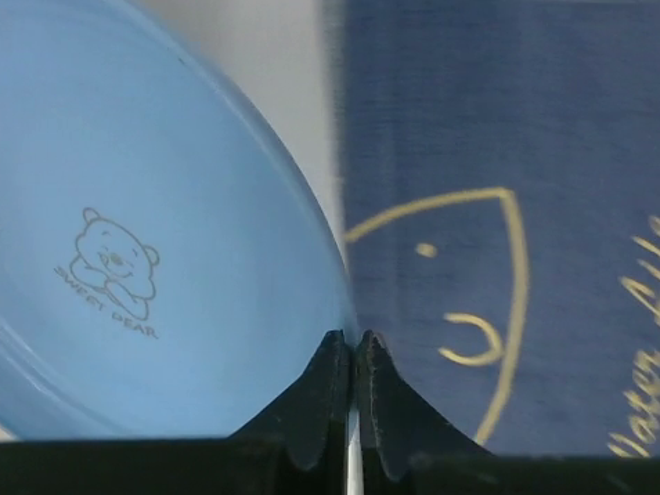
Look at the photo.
What is the distance between the spot at (309, 284) and the spot at (71, 419), measured point to point (millimeters)?
roughly 116 mm
Is the separation between the spot at (249, 235) and the camera under 90 mm?
no
How far apart, point to point, are the spot at (249, 235) and the spot at (190, 173) (millimeters)?
roughly 24 mm
How far off is the spot at (263, 383) from the spot at (107, 244) (millimeters)?
roughly 67 mm
Checking: how far is the spot at (190, 173) from my camera right now (millimeters)?
roughly 153 mm
